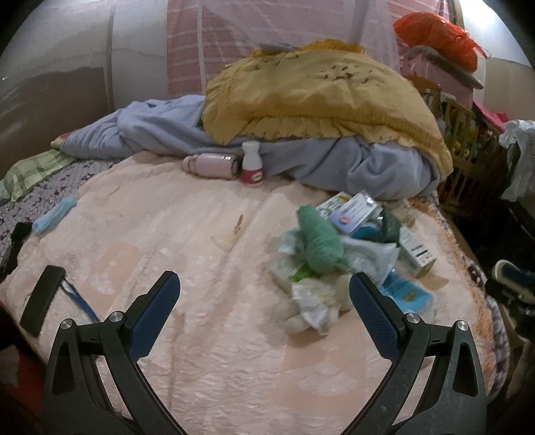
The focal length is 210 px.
[request] Tell me the coordinates of the red label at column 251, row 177 in the camera's frame of reference, where the axes are x forward, y right, z down, in meters.
[reply] [0.490, -0.032, -0.100]
